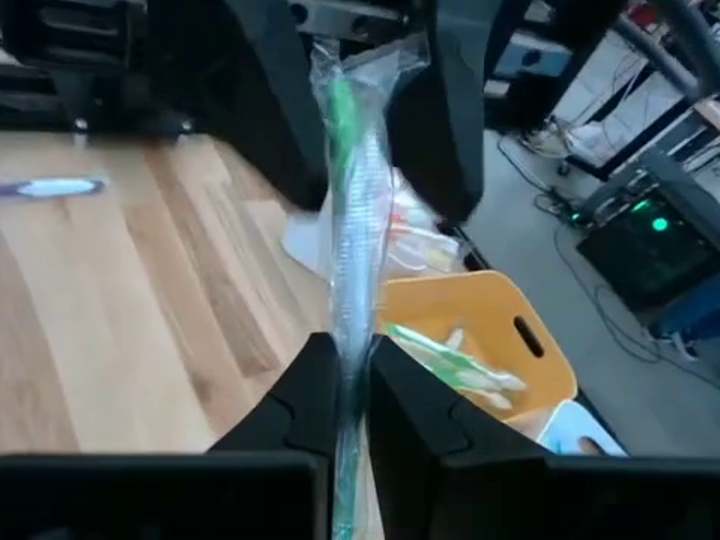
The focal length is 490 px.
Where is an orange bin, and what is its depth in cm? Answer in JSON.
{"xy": [475, 301], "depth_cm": 52.3}
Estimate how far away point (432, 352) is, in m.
0.453
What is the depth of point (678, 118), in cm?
285.4
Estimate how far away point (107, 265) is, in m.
0.406
